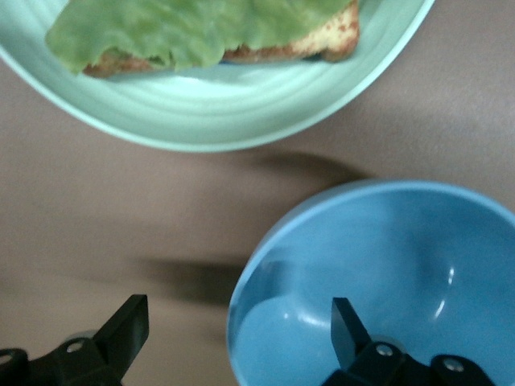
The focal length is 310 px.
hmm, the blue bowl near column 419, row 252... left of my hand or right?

Right, that's it.

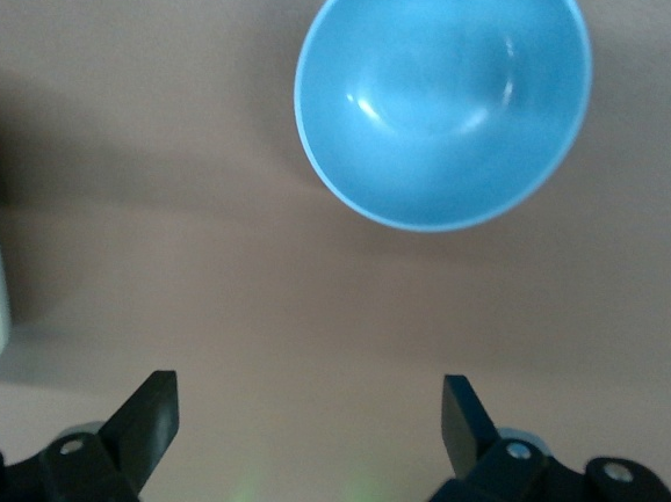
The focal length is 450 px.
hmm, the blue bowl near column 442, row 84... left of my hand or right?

Right, that's it.

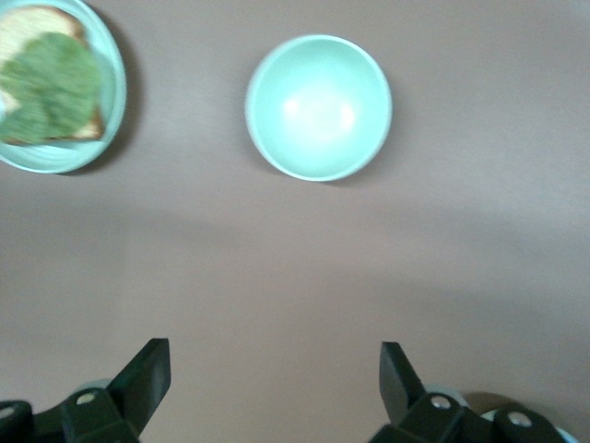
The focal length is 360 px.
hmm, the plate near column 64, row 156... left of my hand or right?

Left, that's it.

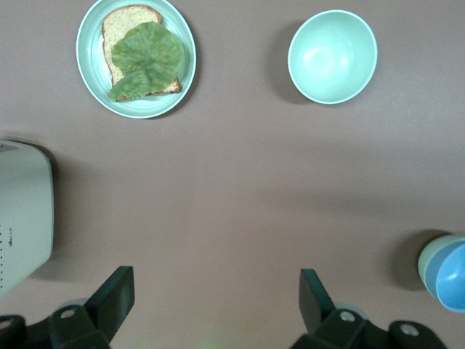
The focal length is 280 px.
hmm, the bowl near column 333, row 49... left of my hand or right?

Right, that's it.

